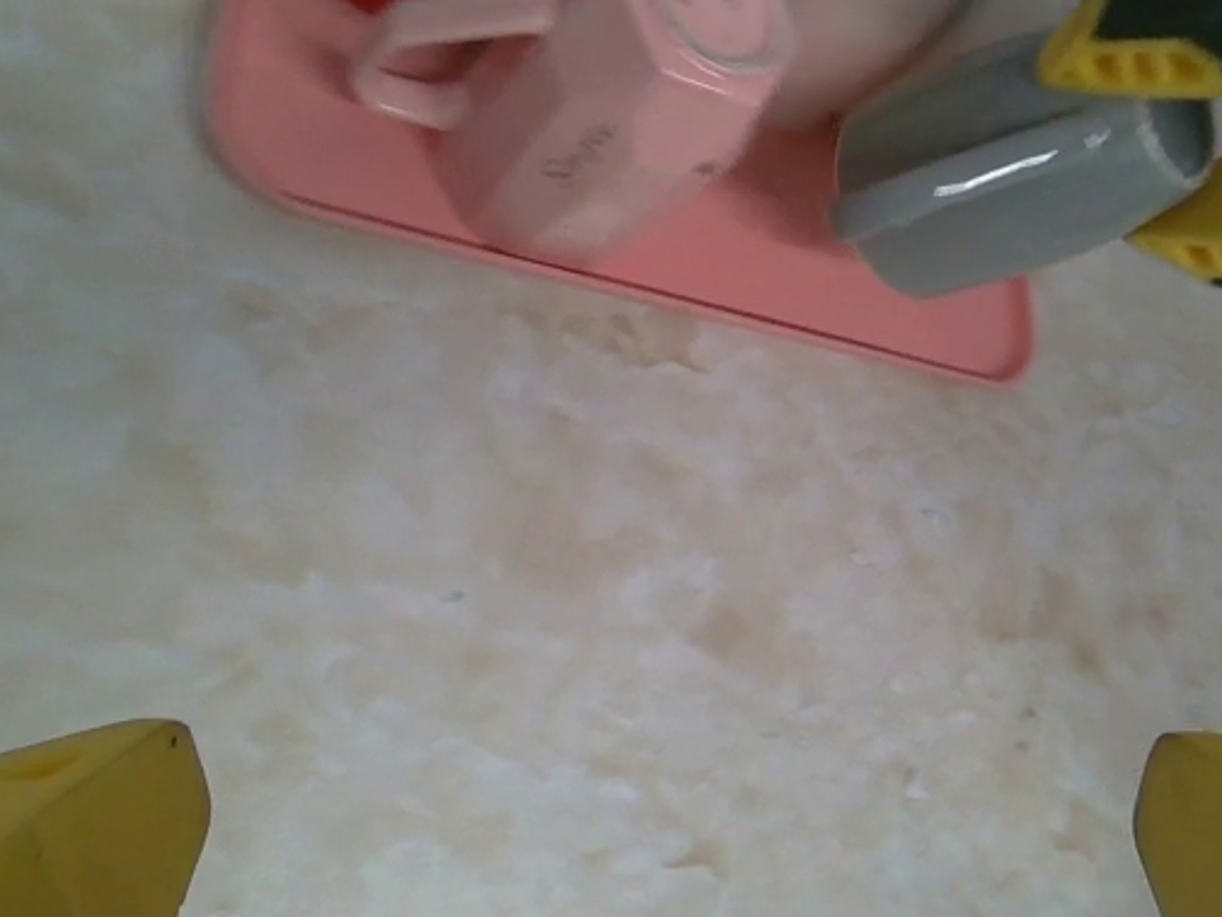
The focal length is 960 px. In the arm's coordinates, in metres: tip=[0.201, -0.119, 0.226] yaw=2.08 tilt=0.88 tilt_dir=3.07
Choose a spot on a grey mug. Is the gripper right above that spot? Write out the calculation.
Grey mug: pixel (1007, 202)
Going straight down, the gripper lands at: (248, 699)
Offset right in the image ≈ 0.181 m
Offset up in the image ≈ 0.151 m
Image right, in the arm's axes = (cos(yaw), sin(yaw)) = (cos(2.08), sin(2.08)) = (-0.487, 0.873)
Image up, in the arm's axes = (-sin(yaw), cos(yaw)) = (-0.873, -0.487)
Move = offset right * image right + offset up * image up = 0.181 * (-0.487, 0.873) + 0.151 * (-0.873, -0.487) = (-0.220, 0.084) m
New position = tip + move = (0.201, -0.119) + (-0.220, 0.084) = (-0.019, -0.035) m
Length of the move = sqrt((-0.220)^2 + 0.084^2) = 0.235 m
Lined up (within 0.02 m)? 0.235 >= 0.02, so no
